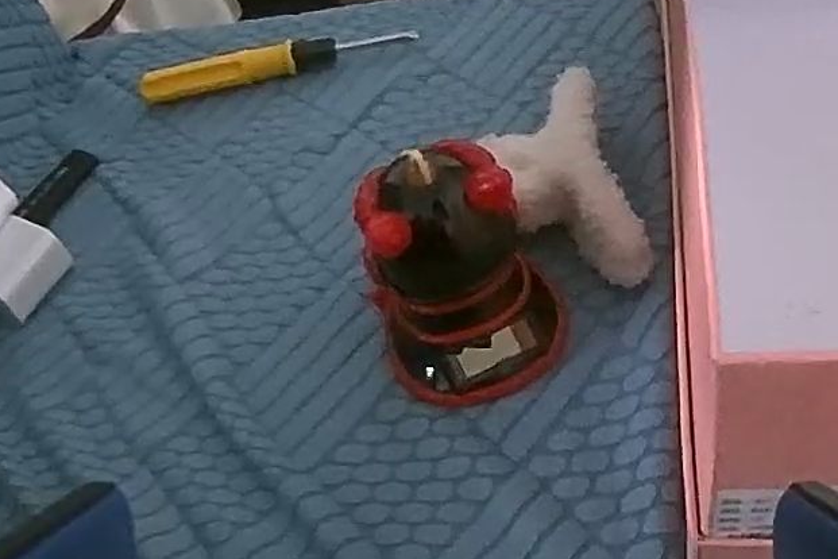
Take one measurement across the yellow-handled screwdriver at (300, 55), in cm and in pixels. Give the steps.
Physical size ≈ 16.0 cm
Endpoints: (139, 90), (413, 31)
Apparent size = sqrt((413 - 139)^2 + (90 - 31)^2) = 280 px
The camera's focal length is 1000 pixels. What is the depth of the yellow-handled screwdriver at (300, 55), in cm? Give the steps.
Depth = focal length * physical size / apparent size = 1000 * 16.0 / 280 = 57.1 cm
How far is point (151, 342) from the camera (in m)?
0.435
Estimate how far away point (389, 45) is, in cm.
54.5
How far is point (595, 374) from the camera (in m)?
0.374
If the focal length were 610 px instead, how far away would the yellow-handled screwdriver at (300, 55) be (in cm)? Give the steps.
Depth = focal length * physical size / apparent size = 610 * 16.0 / 280 = 34.9 cm
